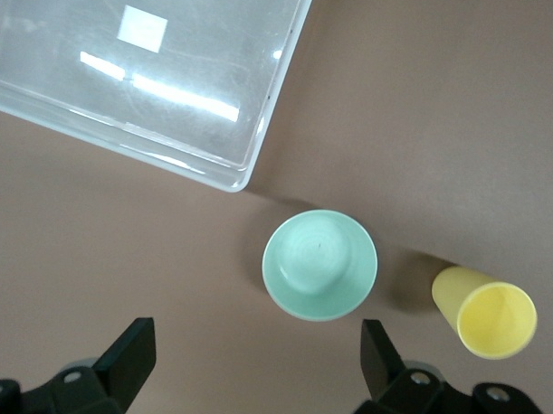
In this picture, how far from the camera is the box at (277, 86)? Round it. Answer: 34 centimeters.
How much distance separates the camera from the cup at (487, 313)? Round it. Answer: 38 centimeters.
Distance from camera to the spot at pixel (46, 233) minus distance to the spot at pixel (460, 301): what is it? Round it. Answer: 5 centimeters.
How far does the spot at pixel (545, 19) lie from the point of view of this shot? Round it. Answer: 36 centimeters.
Guess how far the spot at pixel (404, 259) is from the lens. Round it. Answer: 40 centimeters.
Give the depth of the bowl at (319, 264) relative to the camera. Round it. Answer: 41 centimeters.
In this picture, how far from the camera is the spot at pixel (491, 202)? Round it. Answer: 39 centimeters.
What's the range from the camera to the spot at pixel (150, 260)? Round it. Answer: 40 centimeters.
